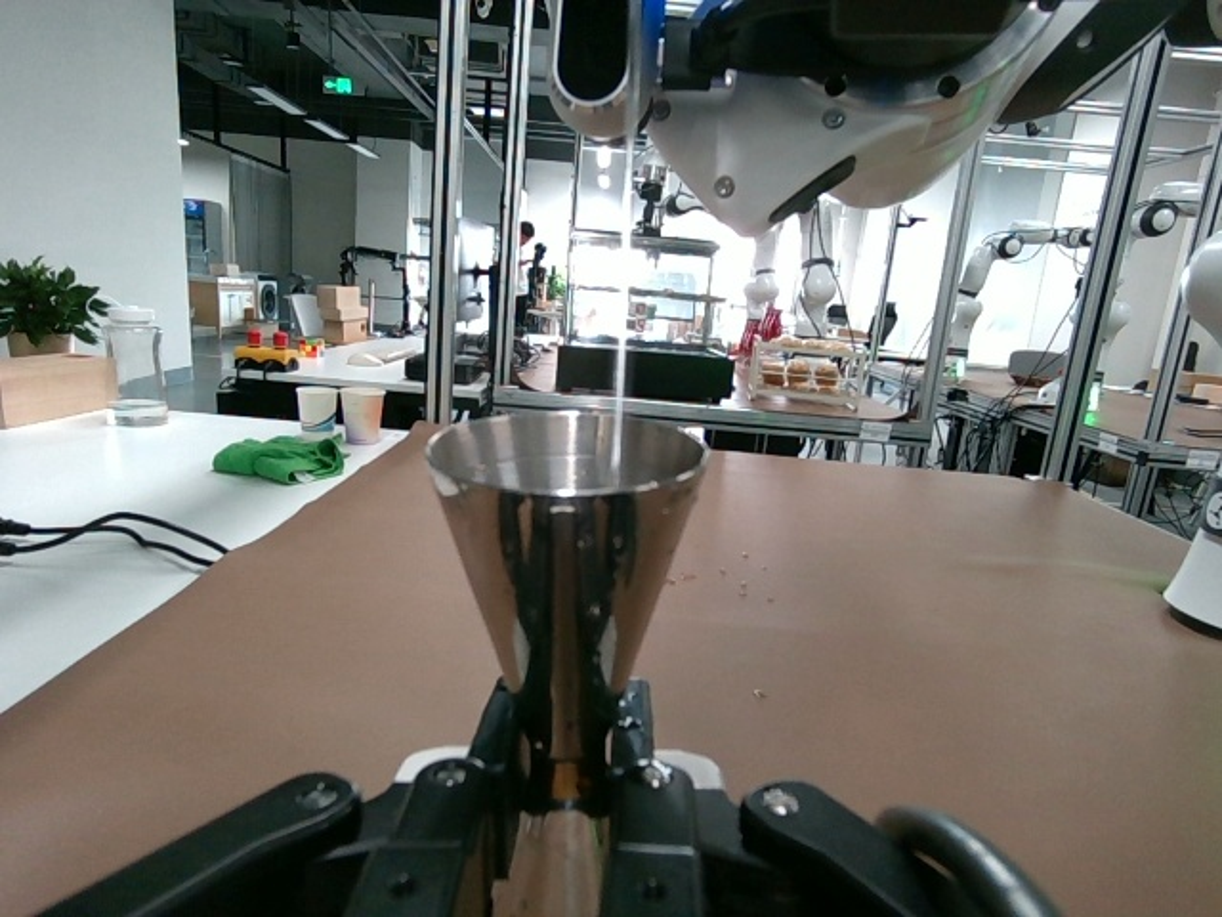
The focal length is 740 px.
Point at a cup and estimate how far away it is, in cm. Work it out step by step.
Position in the image: (363, 402)
Opposite edges: (362, 388), (362, 442)
Apparent span = 442 - 388 = 54 px
Real span ≈ 9.0 cm
Distance from the camera = focal length × real span / apparent span = 740 × 9.0 / 54 = 123.3 cm
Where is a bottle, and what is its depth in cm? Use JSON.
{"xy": [134, 339], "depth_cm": 126.0}
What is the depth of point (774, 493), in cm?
110.7
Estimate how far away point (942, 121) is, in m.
0.244
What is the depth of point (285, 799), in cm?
11.0
